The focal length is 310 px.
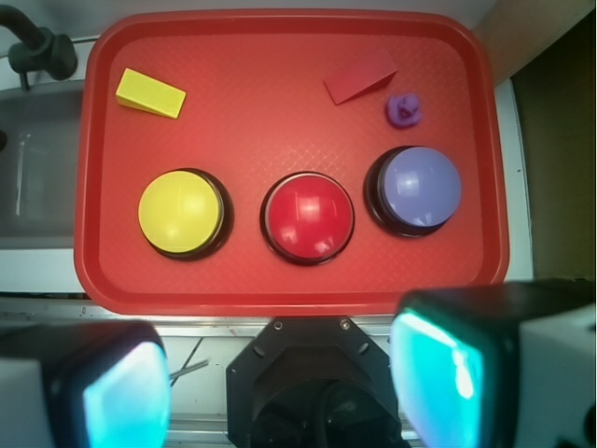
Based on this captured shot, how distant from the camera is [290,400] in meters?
0.20

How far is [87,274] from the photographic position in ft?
0.93

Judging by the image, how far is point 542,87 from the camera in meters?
0.29

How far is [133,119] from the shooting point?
30.9 centimetres

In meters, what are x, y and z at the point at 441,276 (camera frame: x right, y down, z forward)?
(0.157, 0.048, 0.300)

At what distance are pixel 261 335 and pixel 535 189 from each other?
322 mm

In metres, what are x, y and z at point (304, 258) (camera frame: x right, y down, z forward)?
(0.019, 0.027, 0.278)

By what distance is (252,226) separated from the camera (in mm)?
301

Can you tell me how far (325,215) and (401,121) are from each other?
126 mm

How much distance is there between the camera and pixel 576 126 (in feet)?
0.84

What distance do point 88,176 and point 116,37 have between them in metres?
0.15

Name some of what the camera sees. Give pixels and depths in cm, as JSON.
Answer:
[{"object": "blue-purple button", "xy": [415, 189], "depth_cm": 27.1}, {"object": "small purple duck", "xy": [403, 111], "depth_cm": 29.2}, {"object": "red button", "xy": [307, 217], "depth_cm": 27.1}, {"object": "yellow wedge", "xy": [150, 91], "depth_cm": 30.1}, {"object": "grey sink", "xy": [37, 168], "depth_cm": 31.5}, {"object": "red wedge block", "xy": [361, 76], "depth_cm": 30.2}]

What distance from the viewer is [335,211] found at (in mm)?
275

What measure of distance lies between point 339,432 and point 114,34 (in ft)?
1.38

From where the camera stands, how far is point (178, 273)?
0.30 m
